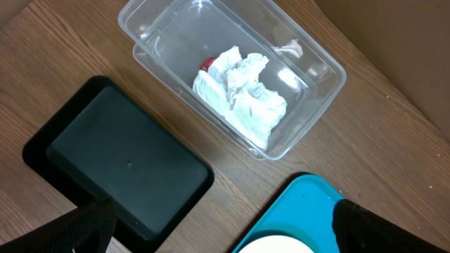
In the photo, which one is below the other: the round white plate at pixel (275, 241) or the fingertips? The round white plate at pixel (275, 241)
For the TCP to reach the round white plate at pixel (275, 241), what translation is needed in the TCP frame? Right by 9.2 centimetres, down by 29.9 centimetres, forward by 21.1 centimetres
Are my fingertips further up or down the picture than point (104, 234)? Up
